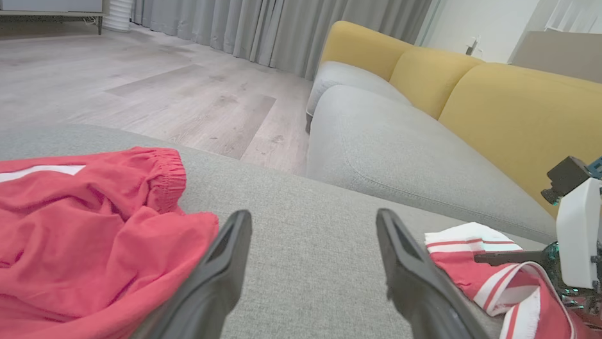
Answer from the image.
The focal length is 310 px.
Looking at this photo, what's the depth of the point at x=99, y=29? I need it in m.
2.486

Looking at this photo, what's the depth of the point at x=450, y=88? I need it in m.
1.606

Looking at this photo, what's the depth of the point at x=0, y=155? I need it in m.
0.280

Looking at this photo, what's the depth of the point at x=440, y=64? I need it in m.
1.783

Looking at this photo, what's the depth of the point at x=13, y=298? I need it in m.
0.139

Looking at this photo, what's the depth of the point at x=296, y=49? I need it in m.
3.495

